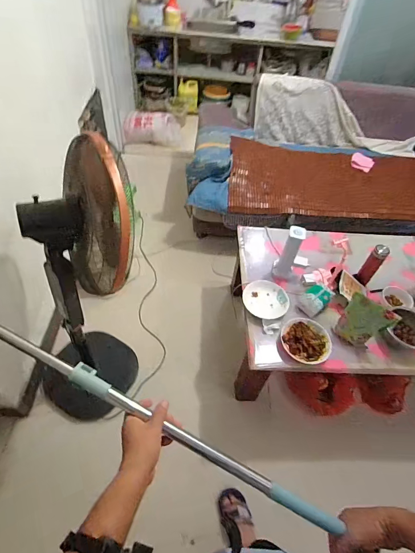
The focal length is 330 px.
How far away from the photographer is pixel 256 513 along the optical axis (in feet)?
4.604

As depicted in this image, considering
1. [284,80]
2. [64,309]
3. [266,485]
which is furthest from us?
[284,80]

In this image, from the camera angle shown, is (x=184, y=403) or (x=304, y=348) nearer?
(x=304, y=348)

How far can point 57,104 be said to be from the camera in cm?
180.3

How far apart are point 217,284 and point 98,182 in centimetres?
145.8

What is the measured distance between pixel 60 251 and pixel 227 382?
3.946ft

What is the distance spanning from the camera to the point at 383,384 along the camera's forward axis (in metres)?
1.611

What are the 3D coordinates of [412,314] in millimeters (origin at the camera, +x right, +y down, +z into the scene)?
(953, 179, 1526)

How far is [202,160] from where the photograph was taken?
210.2cm

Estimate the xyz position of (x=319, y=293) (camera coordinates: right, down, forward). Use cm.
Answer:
(48.6, 7.3, 142.4)

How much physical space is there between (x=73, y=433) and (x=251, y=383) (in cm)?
92.5

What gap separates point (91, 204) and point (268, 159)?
164.0 cm

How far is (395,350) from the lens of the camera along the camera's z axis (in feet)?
4.603

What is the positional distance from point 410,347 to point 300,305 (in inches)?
19.48

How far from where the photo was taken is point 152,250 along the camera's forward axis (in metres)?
2.261

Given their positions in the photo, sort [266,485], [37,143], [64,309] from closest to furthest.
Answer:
1. [266,485]
2. [64,309]
3. [37,143]

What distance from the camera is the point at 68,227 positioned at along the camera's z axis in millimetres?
1031

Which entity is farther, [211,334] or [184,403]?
[184,403]

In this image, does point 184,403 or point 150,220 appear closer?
point 184,403

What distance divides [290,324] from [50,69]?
1780mm

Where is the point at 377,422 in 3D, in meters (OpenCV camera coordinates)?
(0.875, 0.749, 1.688)

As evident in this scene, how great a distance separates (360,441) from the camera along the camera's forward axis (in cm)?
172.6

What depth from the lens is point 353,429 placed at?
1.700 m
